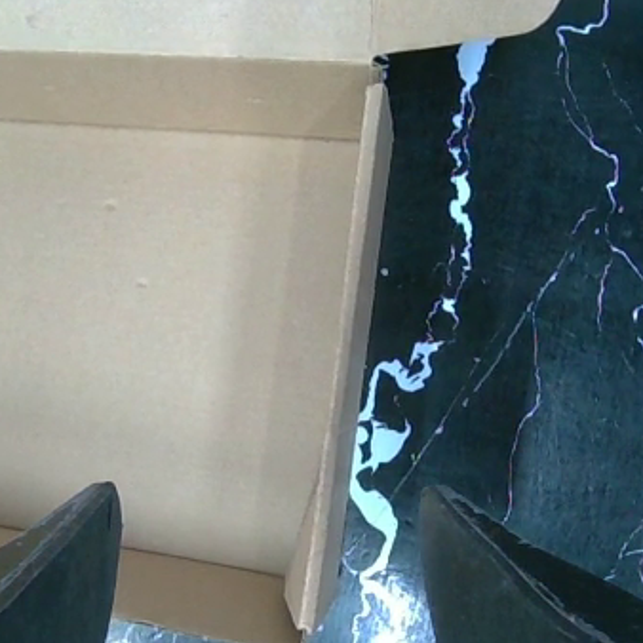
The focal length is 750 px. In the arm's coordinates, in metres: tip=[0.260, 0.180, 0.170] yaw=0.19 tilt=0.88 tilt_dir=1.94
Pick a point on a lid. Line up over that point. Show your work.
Lid: at (341, 0)
Where the gripper would land: (335, 458)
Gap right in the picture ≈ 0.006 m
Gap up in the picture ≈ 0.140 m
Picture right, in the arm's axes = (cos(yaw), sin(yaw)) = (cos(0.19), sin(0.19)) = (0.982, 0.189)
Picture up, in the arm's axes = (-sin(yaw), cos(yaw)) = (-0.189, 0.982)
Move = gap right * picture right + gap up * picture up = 0.006 * (0.982, 0.189) + 0.140 * (-0.189, 0.982) = (-0.021, 0.139) m
Goal = tip + move = (0.260, 0.180) + (-0.021, 0.139) = (0.239, 0.319) m
Distance to move = sqrt((-0.021)^2 + 0.139^2) = 0.141 m
Lined up before the move (within 0.02 m)? 0.141 >= 0.02, so no
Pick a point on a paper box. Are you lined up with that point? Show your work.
Paper box: at (37, 200)
Where the gripper would land: (335, 458)
Gap right in the picture ≈ -0.135 m
Gap up in the picture ≈ 0.106 m
Picture right, in the arm's axes = (cos(yaw), sin(yaw)) = (cos(0.19), sin(0.19)) = (0.982, 0.189)
Picture up, in the arm's axes = (-sin(yaw), cos(yaw)) = (-0.189, 0.982)
Move = gap right * picture right + gap up * picture up = -0.135 * (0.982, 0.189) + 0.106 * (-0.189, 0.982) = (-0.153, 0.079) m
Goal = tip + move = (0.260, 0.180) + (-0.153, 0.079) = (0.107, 0.259) m
Distance to move = sqrt((-0.153)^2 + 0.079^2) = 0.172 m
Lined up (within 0.02 m)? 0.172 >= 0.02, so no
